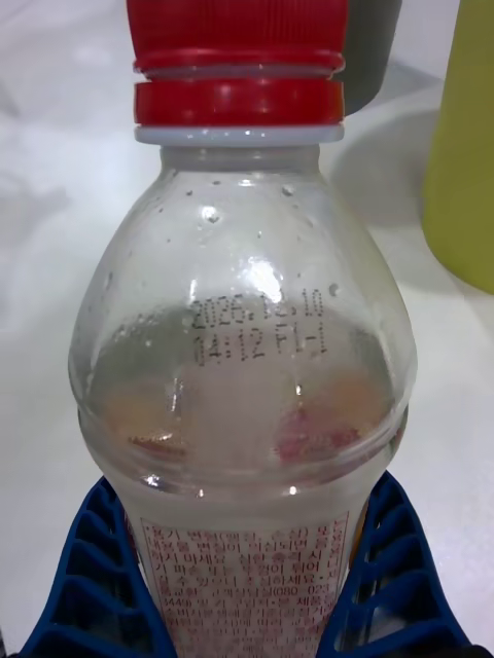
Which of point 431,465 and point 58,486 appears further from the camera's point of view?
point 58,486

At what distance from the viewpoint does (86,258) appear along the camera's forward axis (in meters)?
0.40

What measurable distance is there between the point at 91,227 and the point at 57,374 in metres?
0.16

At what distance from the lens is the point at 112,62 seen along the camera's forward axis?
1.846 ft

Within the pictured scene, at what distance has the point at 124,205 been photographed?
0.43m

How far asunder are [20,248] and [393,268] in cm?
37.3

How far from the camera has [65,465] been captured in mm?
308

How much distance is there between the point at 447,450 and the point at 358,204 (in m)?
0.23

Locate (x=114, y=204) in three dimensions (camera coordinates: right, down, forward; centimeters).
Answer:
(-13.7, -13.7, 43.1)

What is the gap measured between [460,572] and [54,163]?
55.0 centimetres

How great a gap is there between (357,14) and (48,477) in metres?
0.46

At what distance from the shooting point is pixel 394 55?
47.0 centimetres

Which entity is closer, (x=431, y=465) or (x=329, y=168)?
(x=431, y=465)

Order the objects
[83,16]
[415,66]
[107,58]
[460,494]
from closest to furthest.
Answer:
1. [460,494]
2. [415,66]
3. [107,58]
4. [83,16]

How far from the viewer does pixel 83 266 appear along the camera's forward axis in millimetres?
397

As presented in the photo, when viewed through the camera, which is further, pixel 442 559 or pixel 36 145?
pixel 36 145

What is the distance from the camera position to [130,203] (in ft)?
1.41

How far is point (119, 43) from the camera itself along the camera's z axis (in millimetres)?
583

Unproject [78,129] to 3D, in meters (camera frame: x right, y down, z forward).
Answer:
(-0.206, -0.256, 0.503)

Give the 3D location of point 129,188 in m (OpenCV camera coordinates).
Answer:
(-0.124, -0.157, 0.439)

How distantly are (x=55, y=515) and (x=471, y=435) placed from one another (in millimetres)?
300

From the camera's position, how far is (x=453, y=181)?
27.3cm

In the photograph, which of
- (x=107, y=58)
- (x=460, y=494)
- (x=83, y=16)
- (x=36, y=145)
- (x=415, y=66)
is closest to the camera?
(x=460, y=494)
